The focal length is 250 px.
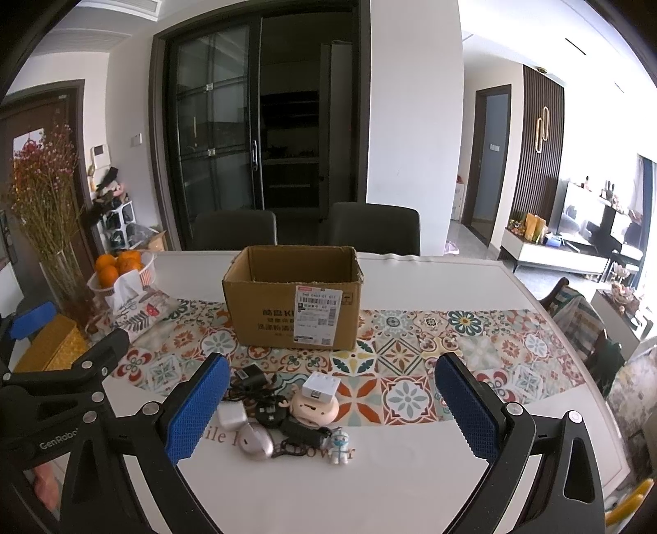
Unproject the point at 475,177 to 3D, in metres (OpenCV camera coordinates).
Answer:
(2.135, -1.576, 3.108)

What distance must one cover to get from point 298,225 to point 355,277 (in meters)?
2.510

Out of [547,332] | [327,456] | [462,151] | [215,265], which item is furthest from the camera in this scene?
[462,151]

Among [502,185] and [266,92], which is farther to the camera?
[502,185]

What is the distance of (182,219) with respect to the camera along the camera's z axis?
1.768 meters

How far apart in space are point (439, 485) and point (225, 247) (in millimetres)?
956

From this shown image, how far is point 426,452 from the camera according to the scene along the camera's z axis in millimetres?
297

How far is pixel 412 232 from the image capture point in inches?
37.74

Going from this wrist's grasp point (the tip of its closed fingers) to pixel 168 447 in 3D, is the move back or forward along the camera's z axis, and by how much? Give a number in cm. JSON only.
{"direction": "back", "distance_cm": 7.3}

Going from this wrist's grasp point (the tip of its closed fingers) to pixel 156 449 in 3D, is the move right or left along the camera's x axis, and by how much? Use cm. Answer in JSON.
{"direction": "left", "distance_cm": 5.2}

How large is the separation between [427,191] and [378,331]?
4.320 feet

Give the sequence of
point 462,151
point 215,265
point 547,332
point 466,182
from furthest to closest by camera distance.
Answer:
point 466,182 → point 462,151 → point 215,265 → point 547,332

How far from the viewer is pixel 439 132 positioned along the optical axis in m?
1.284

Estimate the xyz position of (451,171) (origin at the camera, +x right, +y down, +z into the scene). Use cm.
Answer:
(78.4, -73.0, 142.0)

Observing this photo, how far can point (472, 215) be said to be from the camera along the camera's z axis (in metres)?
3.432

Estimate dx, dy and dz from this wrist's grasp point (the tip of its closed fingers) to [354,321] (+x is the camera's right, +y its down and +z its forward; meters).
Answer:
(0.037, 0.030, 0.305)

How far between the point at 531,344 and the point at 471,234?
3.160 metres

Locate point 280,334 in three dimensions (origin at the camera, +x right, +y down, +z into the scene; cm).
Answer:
(-9.5, 9.5, 45.6)

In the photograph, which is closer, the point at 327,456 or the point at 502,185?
the point at 327,456

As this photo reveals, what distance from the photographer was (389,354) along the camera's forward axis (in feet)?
1.550

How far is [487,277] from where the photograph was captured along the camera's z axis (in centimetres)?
72.7

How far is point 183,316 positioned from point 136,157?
70.05 inches

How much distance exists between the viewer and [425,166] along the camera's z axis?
1.418 meters

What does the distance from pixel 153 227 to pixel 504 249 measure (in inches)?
138.07

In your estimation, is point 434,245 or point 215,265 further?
point 434,245

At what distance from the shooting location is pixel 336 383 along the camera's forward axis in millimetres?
374

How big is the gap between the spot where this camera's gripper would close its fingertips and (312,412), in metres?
0.253
